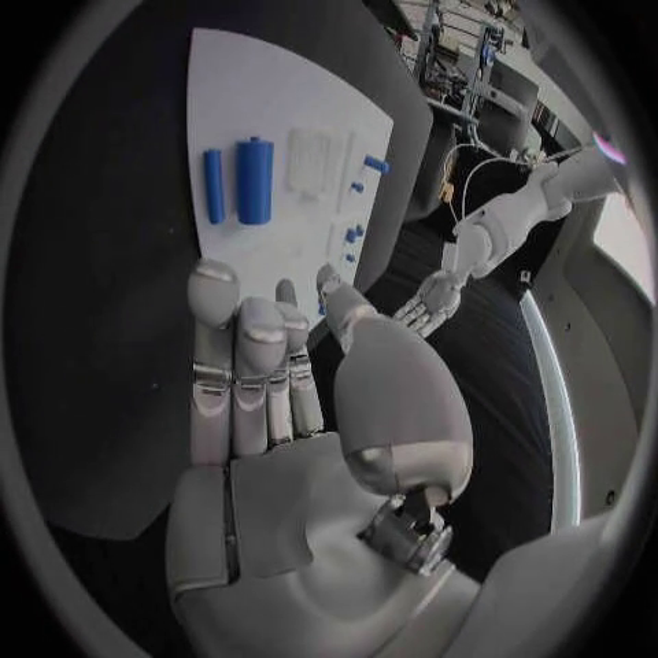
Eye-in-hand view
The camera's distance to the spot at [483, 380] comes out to 42.3 inches.
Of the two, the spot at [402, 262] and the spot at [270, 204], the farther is the spot at [402, 262].
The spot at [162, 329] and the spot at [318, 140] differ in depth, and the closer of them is the spot at [162, 329].
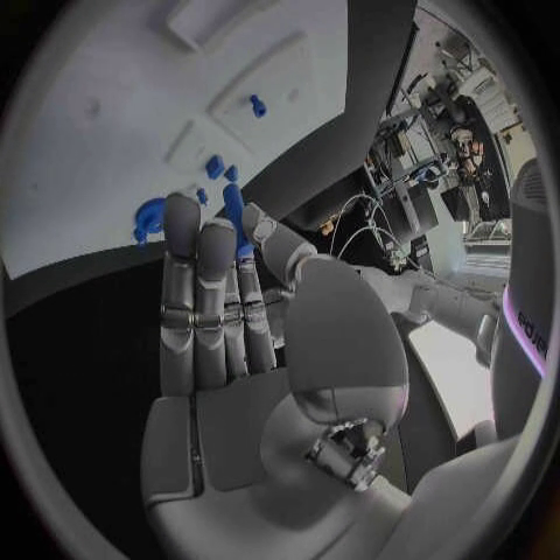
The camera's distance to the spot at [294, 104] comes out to 6.0 inches.
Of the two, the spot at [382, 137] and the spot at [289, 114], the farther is the spot at [382, 137].
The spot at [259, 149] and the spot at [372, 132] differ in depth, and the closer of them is the spot at [259, 149].
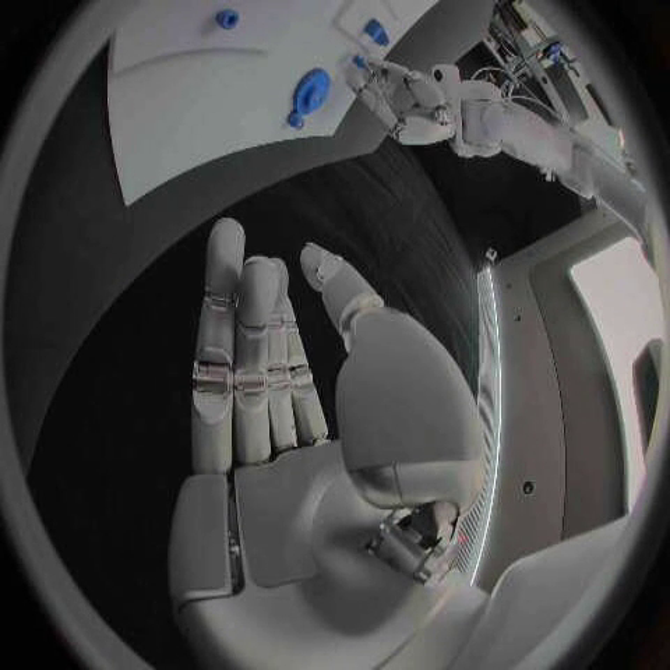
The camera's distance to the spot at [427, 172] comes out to 91.7 inches.
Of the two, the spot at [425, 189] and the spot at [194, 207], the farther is the spot at [425, 189].
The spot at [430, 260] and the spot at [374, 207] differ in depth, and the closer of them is the spot at [374, 207].
